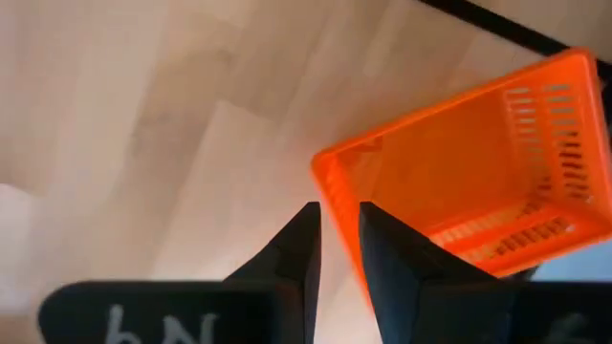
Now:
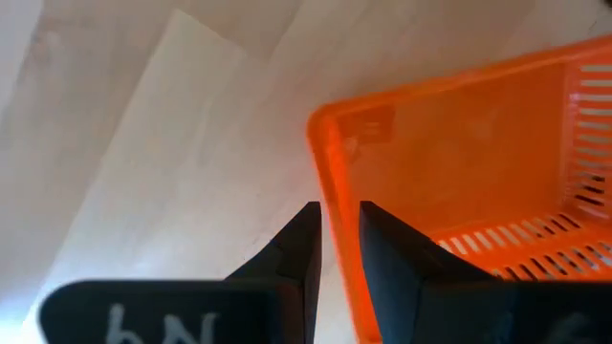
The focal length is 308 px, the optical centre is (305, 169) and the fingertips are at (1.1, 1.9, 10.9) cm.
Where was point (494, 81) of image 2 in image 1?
[447, 109]
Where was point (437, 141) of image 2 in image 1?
[413, 158]
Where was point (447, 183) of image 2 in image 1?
[428, 189]
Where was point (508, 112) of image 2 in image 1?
[463, 129]
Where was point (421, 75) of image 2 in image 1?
[393, 112]
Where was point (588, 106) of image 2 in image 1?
[524, 117]
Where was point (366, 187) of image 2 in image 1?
[365, 200]
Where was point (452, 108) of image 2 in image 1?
[420, 132]
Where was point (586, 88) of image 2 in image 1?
[517, 105]
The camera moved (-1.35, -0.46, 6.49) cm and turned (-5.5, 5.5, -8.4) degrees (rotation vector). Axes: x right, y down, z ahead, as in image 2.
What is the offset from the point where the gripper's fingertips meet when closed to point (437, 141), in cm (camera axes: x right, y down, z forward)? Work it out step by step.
Same point in image 1: (413, 158)
Lens distortion: small
With the camera's turn undone = (413, 158) rotated by (5.5, -5.5, 8.4) degrees = (384, 142)
Shift in x = 384 - 437 = -53 px
Pixels from centre = 384 - 305 = 79 px
Depth = (focal length × move right - pixels from centre × move ahead) / shift = (308 × (-1.35) - 79 × 6.49) / (-53) = (-415.8 - 512.71) / (-53) = -928.51 / (-53) = 17.5 cm
Right of the camera = (x - centre x) × depth / focal length = (437 - 305) × 17.5 / 308 = 7.5 cm
Down from the camera = (y - centre y) × depth / focal length = (141 - 169) × 17.5 / 308 = -1.6 cm
Offset = (right, down, depth) - fingertips = (7.5, -1.6, 17.5) - (1.1, 1.9, 10.9) = (6.4, -3.5, 6.6) cm
Between the fingers? no
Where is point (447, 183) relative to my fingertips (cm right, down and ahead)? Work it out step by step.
Same point in image 1: (428, 189)
Lens distortion: small
With the camera's turn undone = (428, 189) rotated by (5.5, -5.5, 8.4) degrees = (393, 174)
Shift in x = 393 - 447 = -54 px
Pixels from centre = 393 - 305 = 88 px
Depth = (focal length × move right - pixels from centre × move ahead) / shift = (308 × (-1.35) - 88 × 6.49) / (-54) = (-415.8 - 571.12) / (-54) = -986.92 / (-54) = 18.3 cm
Right of the camera = (x - centre x) × depth / focal length = (447 - 305) × 18.3 / 308 = 8.4 cm
Down from the camera = (y - centre y) × depth / focal length = (183 - 169) × 18.3 / 308 = 0.8 cm
Offset = (right, down, depth) - fingertips = (8.4, 0.8, 18.3) - (1.1, 1.9, 10.9) = (7.3, -1.1, 7.4) cm
Between the fingers? no
